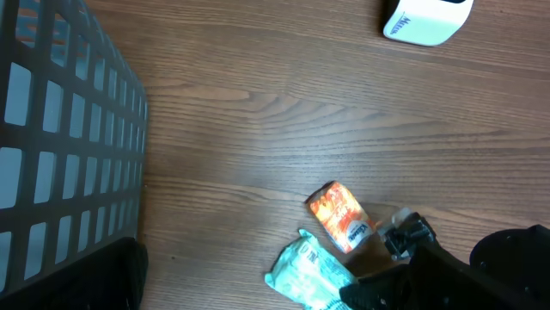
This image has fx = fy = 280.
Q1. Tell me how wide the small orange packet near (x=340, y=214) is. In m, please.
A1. 0.050 m

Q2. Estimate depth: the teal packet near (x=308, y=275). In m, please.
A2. 0.334 m

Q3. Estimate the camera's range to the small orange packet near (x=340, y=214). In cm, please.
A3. 33.8 cm

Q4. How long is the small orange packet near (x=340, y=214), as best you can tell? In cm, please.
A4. 8.0 cm

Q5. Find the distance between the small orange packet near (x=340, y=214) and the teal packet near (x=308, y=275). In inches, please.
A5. 3.3 in

